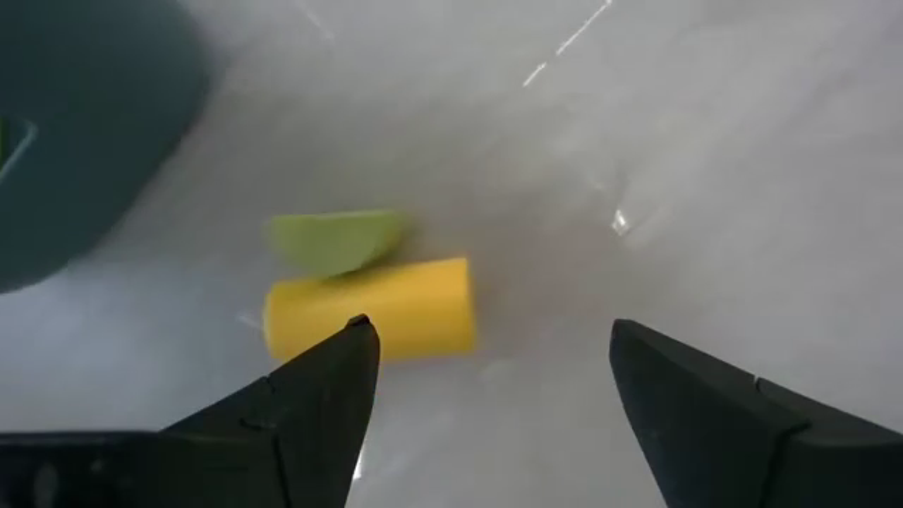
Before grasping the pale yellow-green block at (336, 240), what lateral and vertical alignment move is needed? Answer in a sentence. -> The end effector points straight at the pale yellow-green block at (336, 240) after shifting 5 cm left and 1 cm up.
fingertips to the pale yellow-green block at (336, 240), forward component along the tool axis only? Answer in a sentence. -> Looking down the gripper's axis, the fingertips are behind the pale yellow-green block at (336, 240) by 4 cm.
